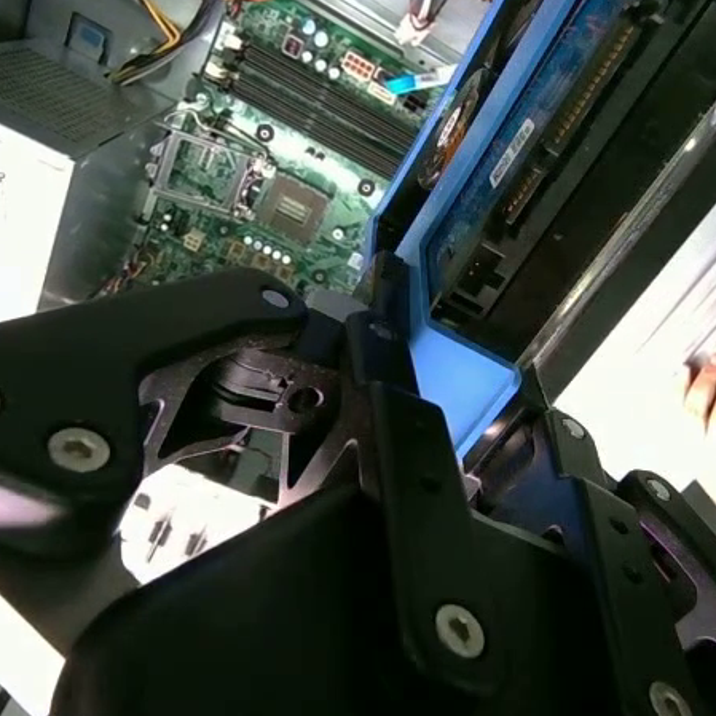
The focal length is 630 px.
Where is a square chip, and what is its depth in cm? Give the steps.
Pixel: (292, 209)
Edge pixels: (264, 195), (321, 223)
Apparent span = sqrt((321 - 264)^2 + (223 - 195)^2) = 64 px
Physical span: about 4.3 cm
Distance from the camera = focal length * physical span / apparent span = 630 * 4.3 / 64 = 42.3 cm
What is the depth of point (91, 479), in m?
0.065
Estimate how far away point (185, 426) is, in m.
0.102
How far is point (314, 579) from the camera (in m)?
0.071
